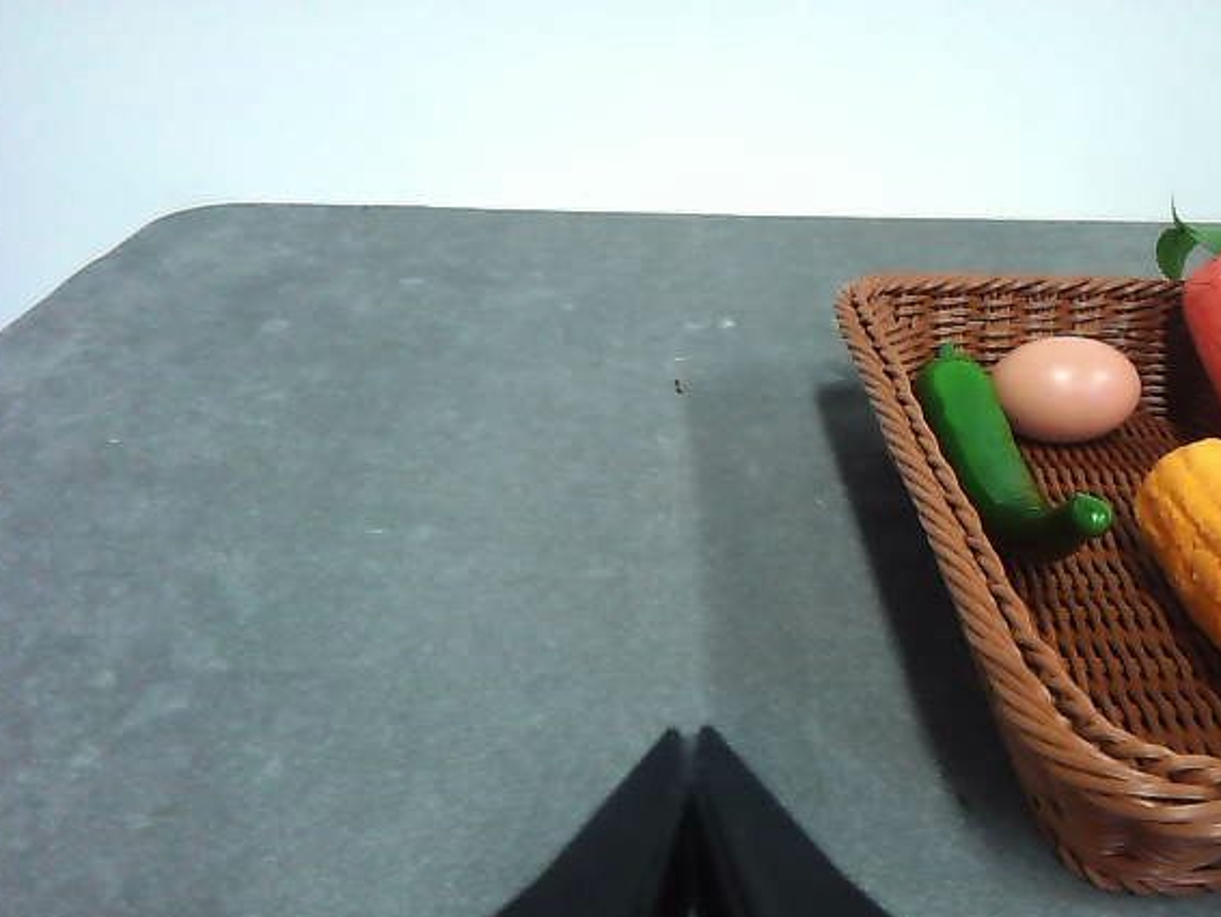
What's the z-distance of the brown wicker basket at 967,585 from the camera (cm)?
about 25 centimeters
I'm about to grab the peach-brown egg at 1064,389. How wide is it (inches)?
about 2 inches
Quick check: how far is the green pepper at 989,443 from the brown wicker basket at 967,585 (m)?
about 0.13 meters
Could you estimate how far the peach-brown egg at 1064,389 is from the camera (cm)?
about 39 centimeters
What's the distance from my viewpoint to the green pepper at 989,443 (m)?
about 0.36 meters
